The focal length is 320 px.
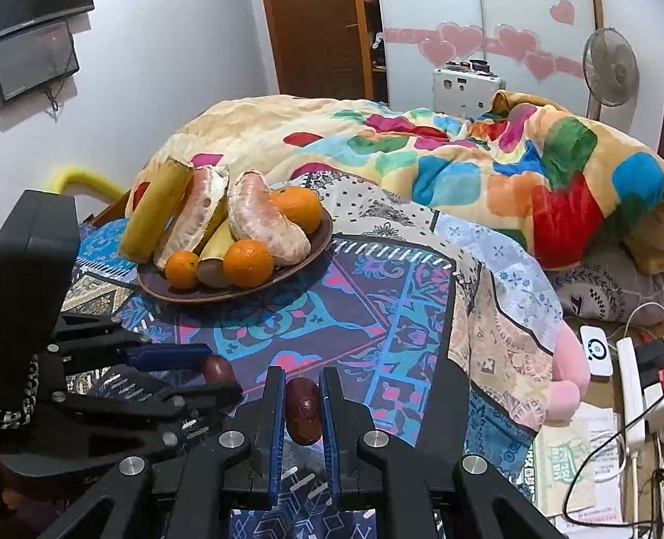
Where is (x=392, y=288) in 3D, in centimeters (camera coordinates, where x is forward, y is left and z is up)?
(24.9, -4.7, -1.4)

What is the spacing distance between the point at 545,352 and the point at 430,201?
29.5 cm

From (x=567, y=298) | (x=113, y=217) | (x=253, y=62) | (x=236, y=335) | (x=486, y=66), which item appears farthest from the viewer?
(x=253, y=62)

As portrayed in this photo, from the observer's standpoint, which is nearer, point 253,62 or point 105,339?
point 105,339

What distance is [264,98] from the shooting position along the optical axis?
0.93m

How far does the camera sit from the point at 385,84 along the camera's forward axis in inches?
70.60

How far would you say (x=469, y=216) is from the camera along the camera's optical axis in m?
0.46

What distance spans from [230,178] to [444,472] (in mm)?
612

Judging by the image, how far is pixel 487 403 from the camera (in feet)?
0.93

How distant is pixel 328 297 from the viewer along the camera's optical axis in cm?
24.8

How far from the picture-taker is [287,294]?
10.04 inches

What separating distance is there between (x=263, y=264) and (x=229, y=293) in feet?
0.13

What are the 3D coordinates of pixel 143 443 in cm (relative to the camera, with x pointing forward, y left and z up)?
(10.2, 7.7, -7.2)

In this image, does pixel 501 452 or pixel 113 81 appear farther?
pixel 113 81

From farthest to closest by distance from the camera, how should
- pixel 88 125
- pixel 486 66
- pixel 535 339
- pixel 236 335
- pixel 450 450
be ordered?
pixel 486 66 → pixel 88 125 → pixel 535 339 → pixel 236 335 → pixel 450 450

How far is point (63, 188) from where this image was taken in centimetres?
97.2

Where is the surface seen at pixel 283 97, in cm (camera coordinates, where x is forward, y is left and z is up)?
(97.8, 14.7, 58.9)

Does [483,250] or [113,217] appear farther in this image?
[113,217]

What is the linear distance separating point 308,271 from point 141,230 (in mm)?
158

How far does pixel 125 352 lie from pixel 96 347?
0.064 ft

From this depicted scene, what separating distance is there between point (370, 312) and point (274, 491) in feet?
0.58

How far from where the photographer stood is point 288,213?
0.28 meters

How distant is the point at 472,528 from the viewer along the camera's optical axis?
0.05 meters
